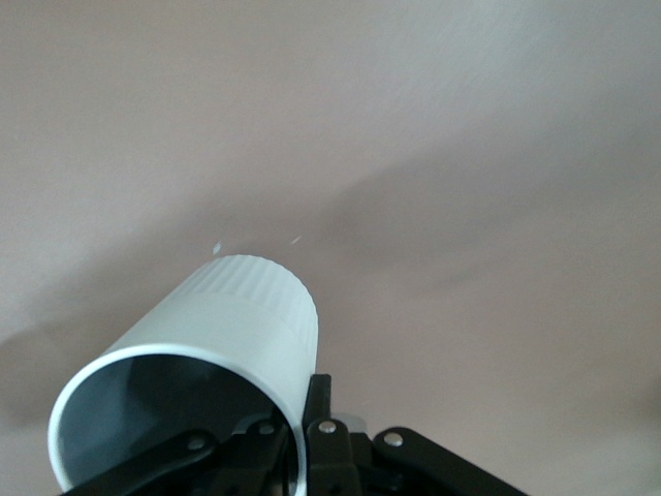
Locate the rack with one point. No rack visible
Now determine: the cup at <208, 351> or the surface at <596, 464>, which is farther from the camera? The surface at <596, 464>
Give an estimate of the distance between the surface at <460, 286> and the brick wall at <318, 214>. Not in this picture
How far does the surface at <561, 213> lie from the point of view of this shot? 328 millimetres
